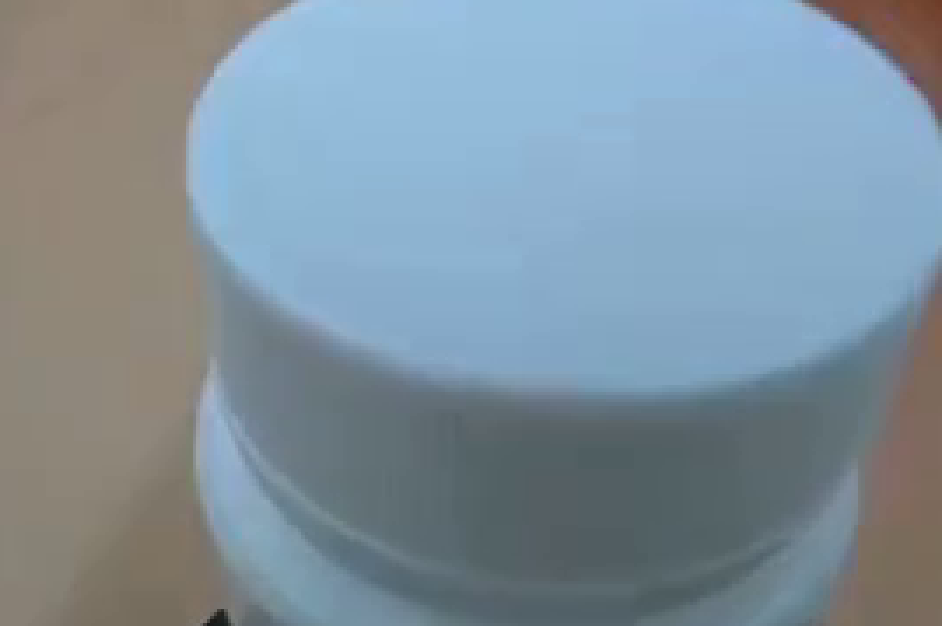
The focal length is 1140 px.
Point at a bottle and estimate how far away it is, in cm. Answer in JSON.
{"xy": [576, 176], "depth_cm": 5.0}
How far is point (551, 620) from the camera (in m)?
0.05
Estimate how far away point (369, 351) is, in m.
0.04
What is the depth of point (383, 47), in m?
0.06
